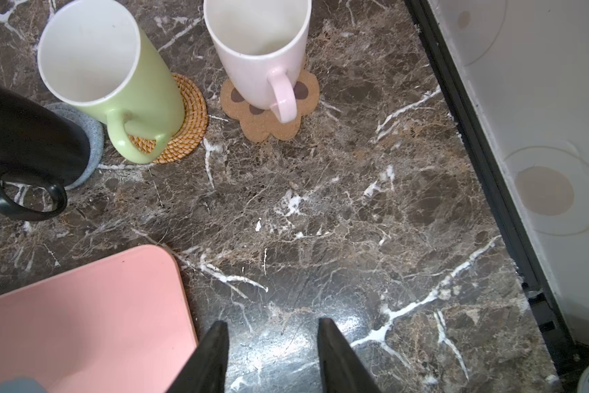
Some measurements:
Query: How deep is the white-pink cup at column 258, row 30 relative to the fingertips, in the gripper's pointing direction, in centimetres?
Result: 20.8cm
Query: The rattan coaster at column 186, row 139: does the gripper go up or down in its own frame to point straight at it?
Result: up
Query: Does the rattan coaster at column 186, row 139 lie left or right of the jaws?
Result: left
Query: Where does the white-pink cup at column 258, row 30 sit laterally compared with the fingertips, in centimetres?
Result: 1.6cm to the left
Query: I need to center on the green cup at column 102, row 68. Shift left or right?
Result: left
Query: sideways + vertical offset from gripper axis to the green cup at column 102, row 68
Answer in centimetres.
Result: 16.4cm to the left; 9.7cm up
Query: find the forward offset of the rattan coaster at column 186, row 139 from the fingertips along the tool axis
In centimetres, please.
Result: 21.2cm
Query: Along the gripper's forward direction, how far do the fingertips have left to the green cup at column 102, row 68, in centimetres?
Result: 18.4cm
